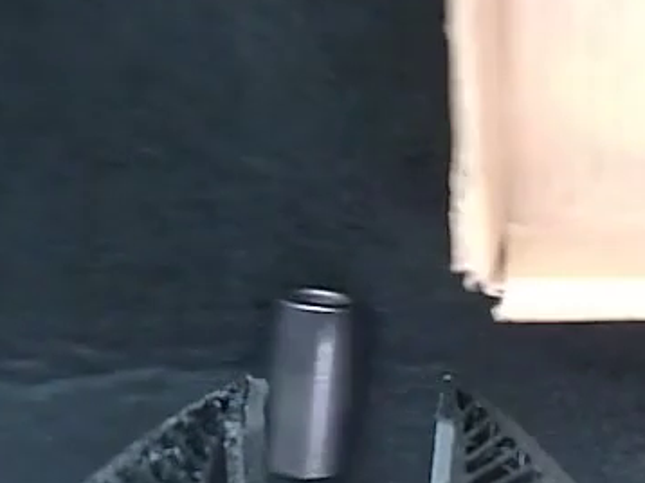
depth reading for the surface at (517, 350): 17.9 centimeters.
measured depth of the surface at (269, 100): 18.7 centimeters.
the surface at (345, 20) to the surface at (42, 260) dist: 9.7 centimeters.
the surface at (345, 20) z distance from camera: 18.0 centimeters.
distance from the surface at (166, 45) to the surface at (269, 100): 2.8 centimeters.
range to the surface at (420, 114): 17.8 centimeters.
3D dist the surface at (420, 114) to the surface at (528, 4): 3.0 centimeters.
